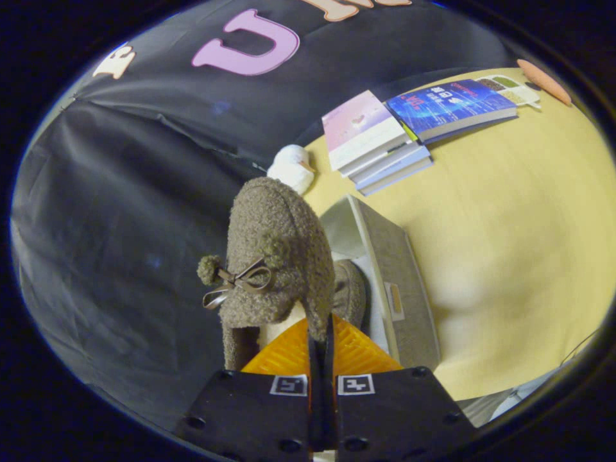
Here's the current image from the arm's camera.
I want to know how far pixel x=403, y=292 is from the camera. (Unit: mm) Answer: Depth: 194 millimetres.
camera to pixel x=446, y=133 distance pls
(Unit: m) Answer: Its depth is about 0.276 metres.
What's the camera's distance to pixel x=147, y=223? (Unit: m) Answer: Roughly 0.565 metres from the viewpoint.
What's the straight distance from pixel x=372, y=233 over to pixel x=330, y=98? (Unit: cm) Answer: approx 66.4 centimetres
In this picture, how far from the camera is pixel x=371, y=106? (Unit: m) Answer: Approximately 0.367 metres.
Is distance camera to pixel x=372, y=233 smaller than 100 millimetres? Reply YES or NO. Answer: NO
